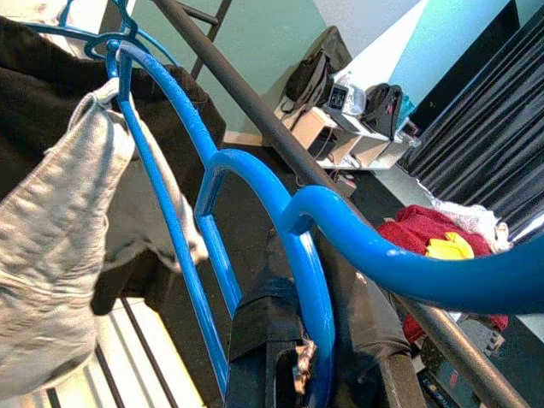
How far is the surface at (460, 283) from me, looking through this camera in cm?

6.1 centimetres

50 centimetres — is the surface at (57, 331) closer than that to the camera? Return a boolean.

True

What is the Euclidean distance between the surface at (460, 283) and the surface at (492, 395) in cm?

15.5 centimetres

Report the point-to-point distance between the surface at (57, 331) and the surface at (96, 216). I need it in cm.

13.3 centimetres

